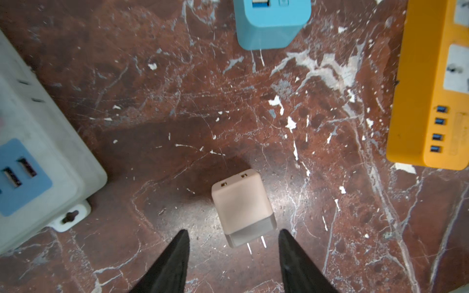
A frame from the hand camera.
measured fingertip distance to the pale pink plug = 3 cm.
